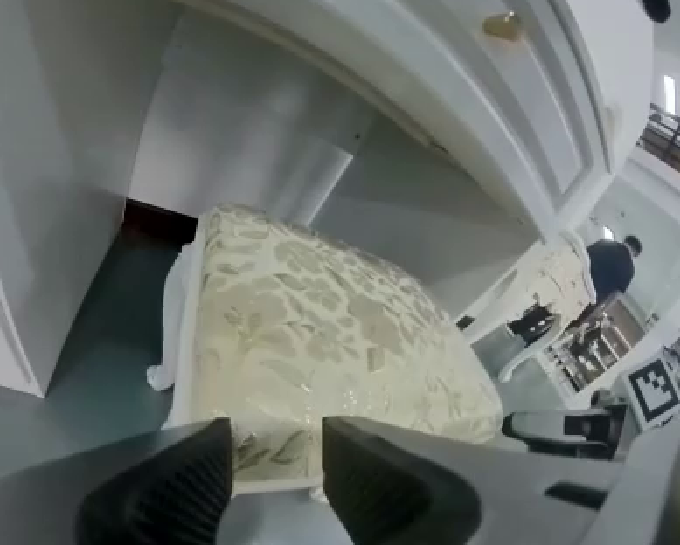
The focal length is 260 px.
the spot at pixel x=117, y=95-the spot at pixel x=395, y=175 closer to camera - the spot at pixel x=117, y=95
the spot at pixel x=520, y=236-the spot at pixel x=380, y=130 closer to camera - the spot at pixel x=520, y=236
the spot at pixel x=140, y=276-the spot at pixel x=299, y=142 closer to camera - the spot at pixel x=140, y=276
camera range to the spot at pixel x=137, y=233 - 66.7 cm
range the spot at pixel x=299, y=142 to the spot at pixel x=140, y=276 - 59.3 cm
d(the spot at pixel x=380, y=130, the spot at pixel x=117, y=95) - 65.0 cm
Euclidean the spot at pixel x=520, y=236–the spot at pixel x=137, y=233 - 94.7 cm
